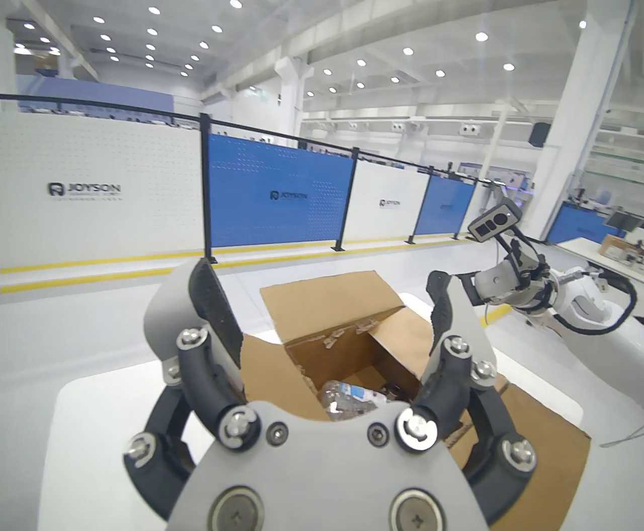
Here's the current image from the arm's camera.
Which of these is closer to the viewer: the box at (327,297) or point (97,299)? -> the box at (327,297)
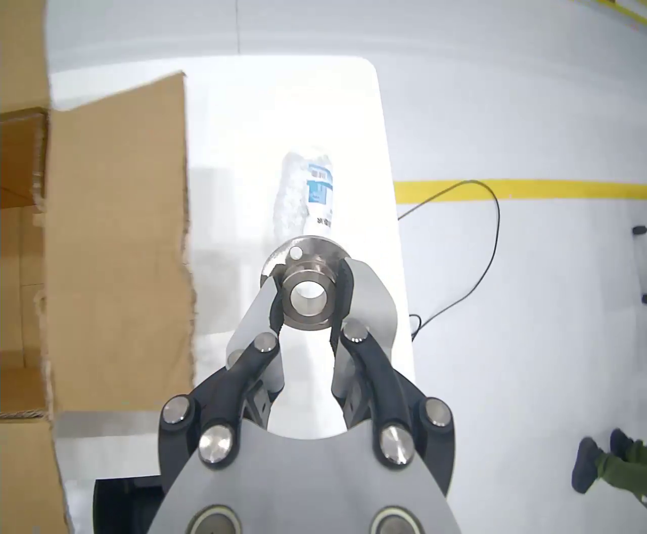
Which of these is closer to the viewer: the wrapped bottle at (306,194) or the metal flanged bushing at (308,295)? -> the metal flanged bushing
